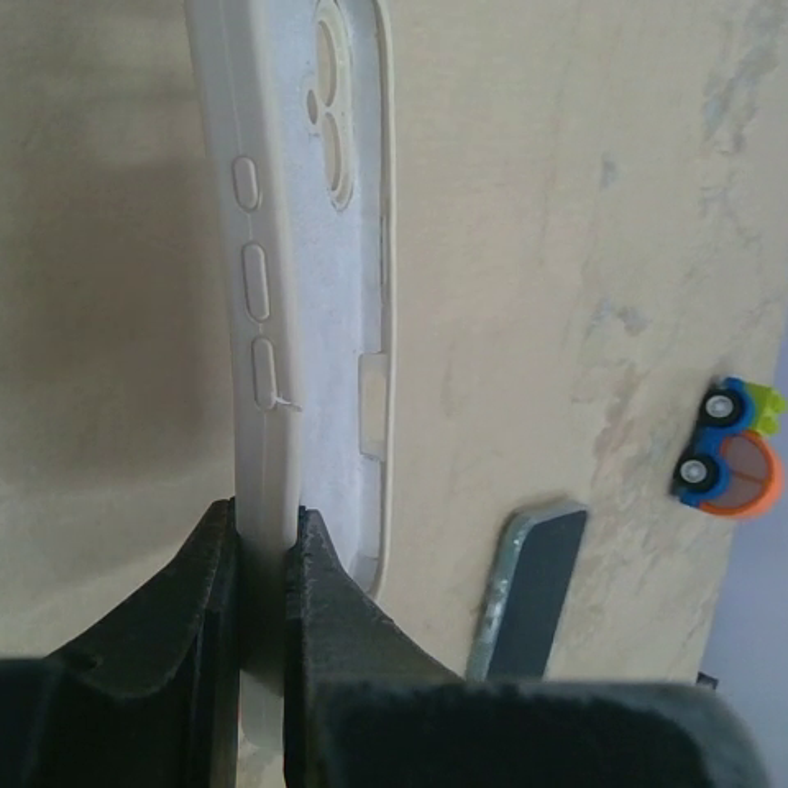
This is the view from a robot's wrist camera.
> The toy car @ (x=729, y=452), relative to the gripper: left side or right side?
right
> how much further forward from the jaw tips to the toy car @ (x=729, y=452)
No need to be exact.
about 21 centimeters
